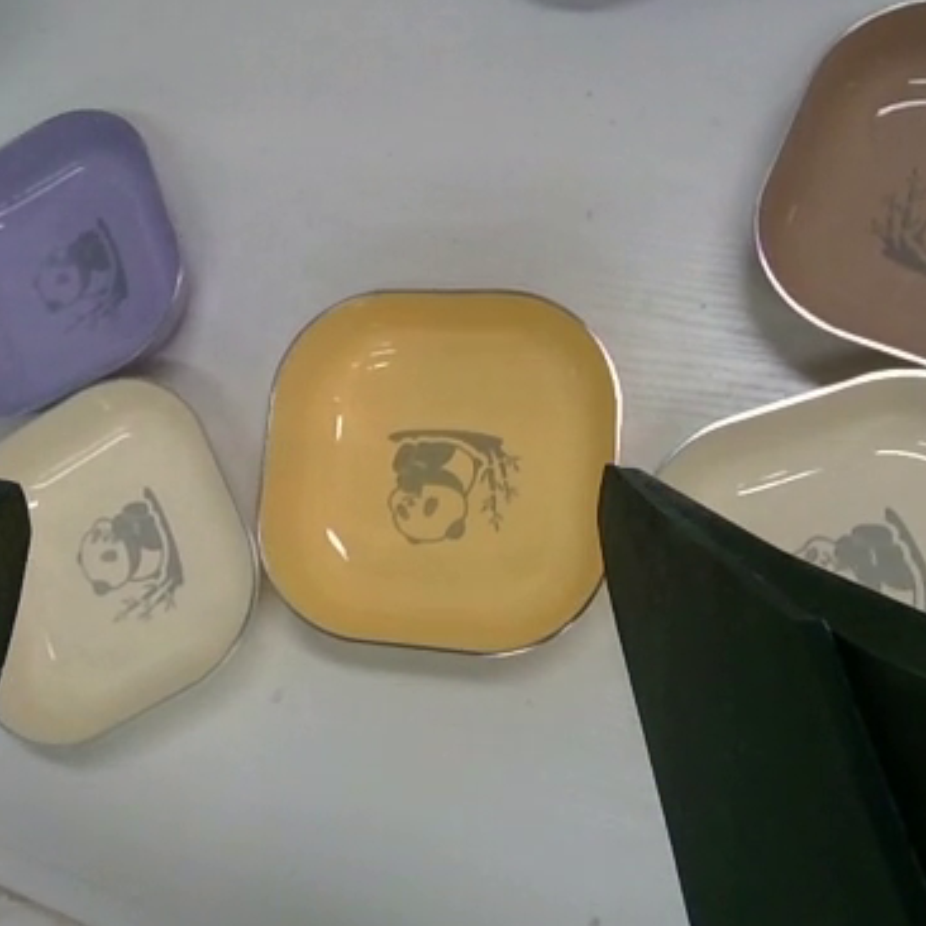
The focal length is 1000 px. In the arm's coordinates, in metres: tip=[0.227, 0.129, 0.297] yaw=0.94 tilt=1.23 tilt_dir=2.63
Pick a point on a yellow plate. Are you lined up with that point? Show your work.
Yellow plate: pixel (438, 421)
Where the gripper would land if lowered straight down: (552, 630)
Error right in the image ≈ -0.043 m
Error up in the image ≈ 0.090 m
Image right, in the arm's axes = (cos(yaw), sin(yaw)) = (cos(0.94), sin(0.94)) = (0.590, 0.808)
Image up, in the arm's axes = (-sin(yaw), cos(yaw)) = (-0.808, 0.590)
Move = error right × image right + error up × image up = -0.043 × (0.590, 0.808) + 0.090 × (-0.808, 0.590) = (-0.098, 0.018) m
Goal = tip + move = (0.227, 0.129) + (-0.098, 0.018) = (0.129, 0.147) m
Length of the move = √((-0.098)² + 0.018²) = 0.100 m
Lined up (within 0.02 m)? 0.100 ≥ 0.02, so no
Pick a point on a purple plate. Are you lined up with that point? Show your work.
Purple plate: pixel (46, 251)
Where the gripper would land if lowered straight down: (552, 630)
Error right in the image ≈ -0.247 m
Error up in the image ≈ 0.201 m
Image right, in the arm's axes = (cos(yaw), sin(yaw)) = (cos(0.94), sin(0.94)) = (0.590, 0.808)
Image up, in the arm's axes = (-sin(yaw), cos(yaw)) = (-0.808, 0.590)
Move = error right × image right + error up × image up = -0.247 × (0.590, 0.808) + 0.201 × (-0.808, 0.590) = (-0.308, -0.081) m
Goal = tip + move = (0.227, 0.129) + (-0.308, -0.081) = (-0.081, 0.048) m
Length of the move = √((-0.308)² + (-0.081)²) = 0.318 m
Lined up (within 0.02 m)? 0.318 ≥ 0.02, so no
